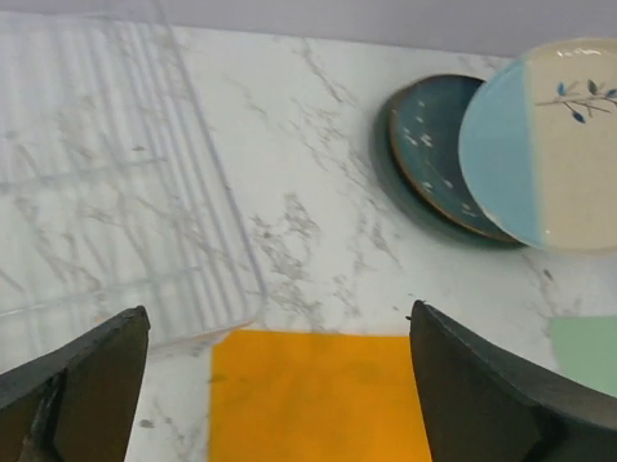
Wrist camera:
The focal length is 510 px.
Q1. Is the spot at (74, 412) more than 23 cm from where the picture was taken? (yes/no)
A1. no

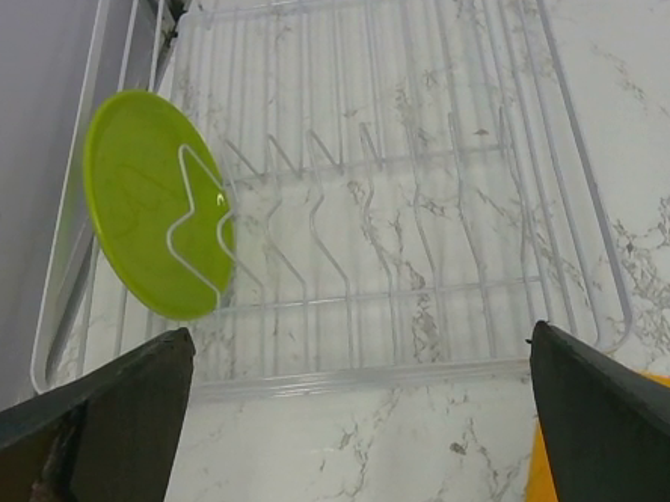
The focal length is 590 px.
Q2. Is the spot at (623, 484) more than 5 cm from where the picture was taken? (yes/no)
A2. yes

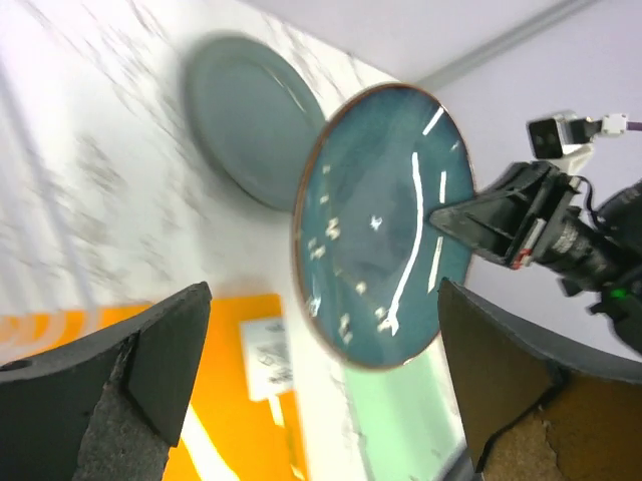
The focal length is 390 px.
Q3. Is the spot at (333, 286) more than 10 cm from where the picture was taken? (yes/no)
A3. yes

